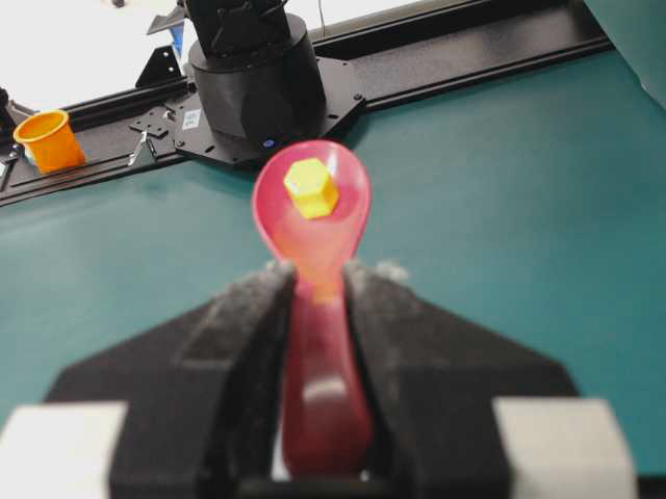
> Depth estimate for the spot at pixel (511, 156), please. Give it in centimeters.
Approx. 61.0 centimeters.
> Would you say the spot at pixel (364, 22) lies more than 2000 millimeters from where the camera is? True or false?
False.
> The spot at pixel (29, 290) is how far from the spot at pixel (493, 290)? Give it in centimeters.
Approx. 40.1 centimeters.
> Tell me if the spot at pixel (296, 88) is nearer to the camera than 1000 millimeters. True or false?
True.
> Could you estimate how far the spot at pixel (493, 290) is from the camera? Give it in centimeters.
Approx. 49.0 centimeters.
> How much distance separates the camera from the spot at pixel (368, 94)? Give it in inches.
Approx. 29.4 inches.
